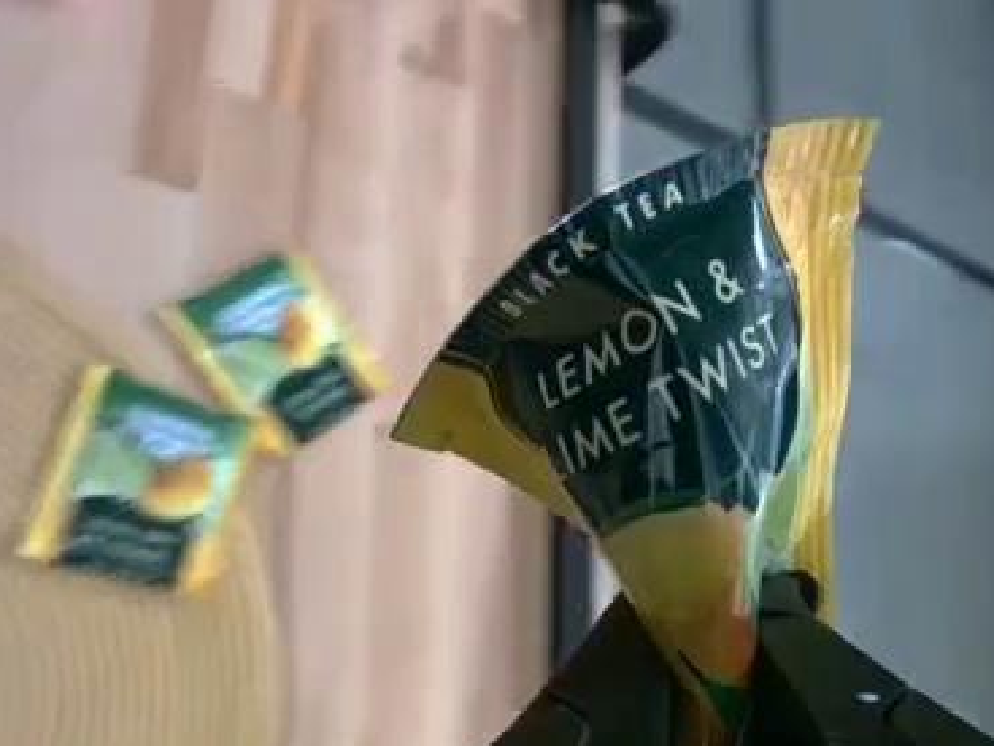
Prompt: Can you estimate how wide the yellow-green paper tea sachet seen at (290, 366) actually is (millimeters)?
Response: Somewhere near 67 mm.

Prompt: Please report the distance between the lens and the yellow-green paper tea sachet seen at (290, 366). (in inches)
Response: The depth is 15.1 in.

